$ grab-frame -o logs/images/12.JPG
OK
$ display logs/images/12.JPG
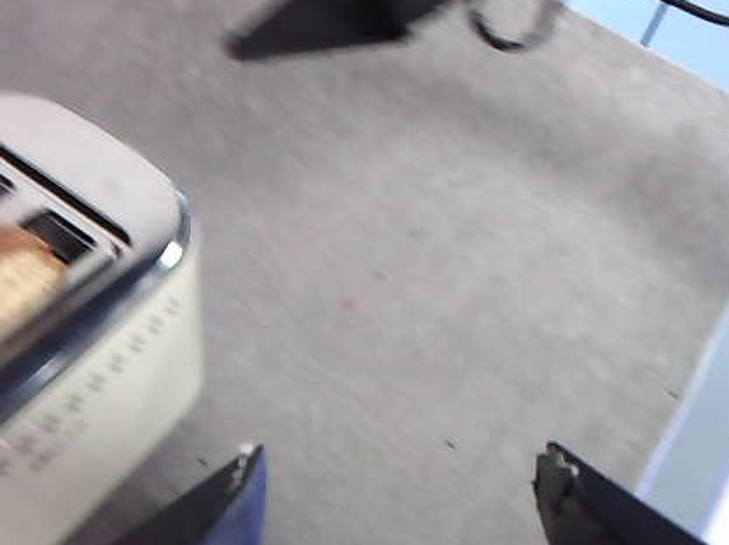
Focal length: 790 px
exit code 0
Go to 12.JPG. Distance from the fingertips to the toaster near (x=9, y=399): twenty-six centimetres.
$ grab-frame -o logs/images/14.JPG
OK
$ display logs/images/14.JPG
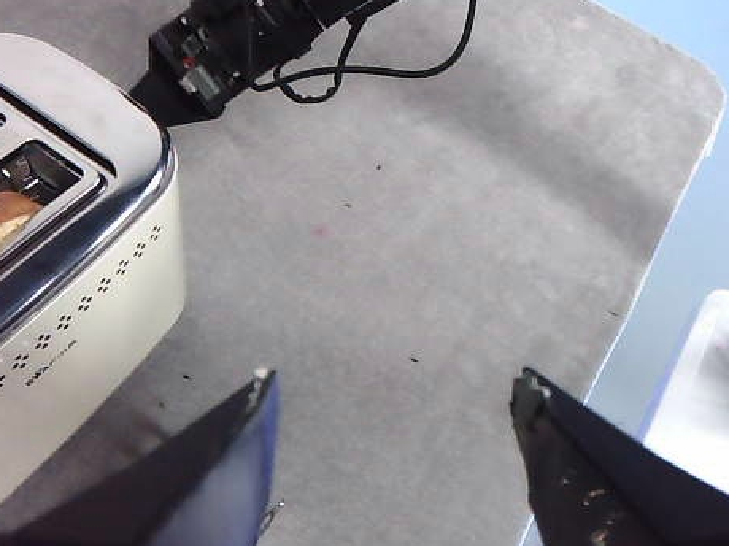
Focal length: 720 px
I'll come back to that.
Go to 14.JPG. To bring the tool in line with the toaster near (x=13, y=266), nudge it left.
